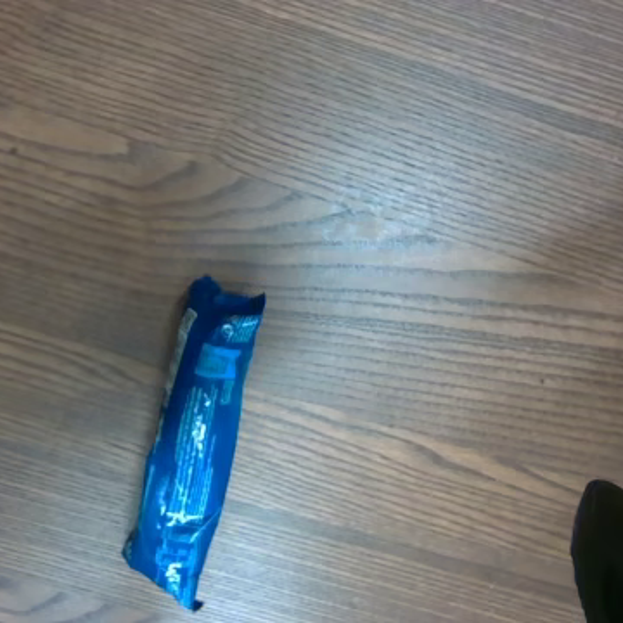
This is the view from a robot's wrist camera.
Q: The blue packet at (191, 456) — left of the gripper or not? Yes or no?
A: Yes.
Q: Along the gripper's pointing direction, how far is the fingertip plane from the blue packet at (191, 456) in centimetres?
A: 17.1
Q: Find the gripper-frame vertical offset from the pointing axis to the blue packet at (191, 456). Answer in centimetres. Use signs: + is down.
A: 13.4
